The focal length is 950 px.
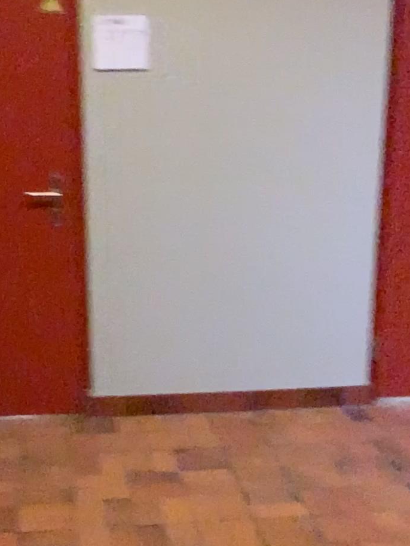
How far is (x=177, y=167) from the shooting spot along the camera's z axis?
4.03 meters

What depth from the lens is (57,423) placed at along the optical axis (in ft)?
13.5

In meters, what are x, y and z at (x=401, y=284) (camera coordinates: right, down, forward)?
(0.88, 0.05, 4.33)

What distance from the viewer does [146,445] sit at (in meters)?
3.89

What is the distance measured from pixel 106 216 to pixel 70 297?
1.29ft

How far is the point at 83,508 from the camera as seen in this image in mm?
3350

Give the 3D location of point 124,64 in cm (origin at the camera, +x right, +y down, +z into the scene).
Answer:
(-33, -84, 388)

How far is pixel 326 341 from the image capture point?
4.31m

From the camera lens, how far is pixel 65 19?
12.6ft

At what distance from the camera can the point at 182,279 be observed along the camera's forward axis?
163 inches

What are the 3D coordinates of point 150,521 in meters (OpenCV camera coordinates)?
(-0.19, 0.86, 3.26)

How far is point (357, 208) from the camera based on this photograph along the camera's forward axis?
4192 mm

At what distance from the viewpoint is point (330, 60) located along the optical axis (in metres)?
4.03
